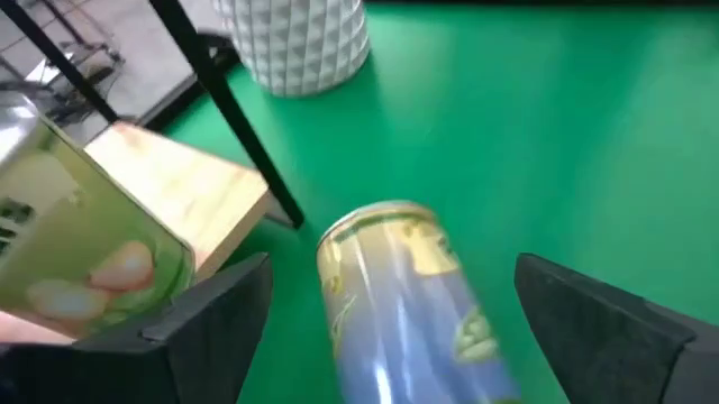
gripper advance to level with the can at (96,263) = 40 millimeters.
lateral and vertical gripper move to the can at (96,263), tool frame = Left: 125 millimeters and down: 21 millimeters.
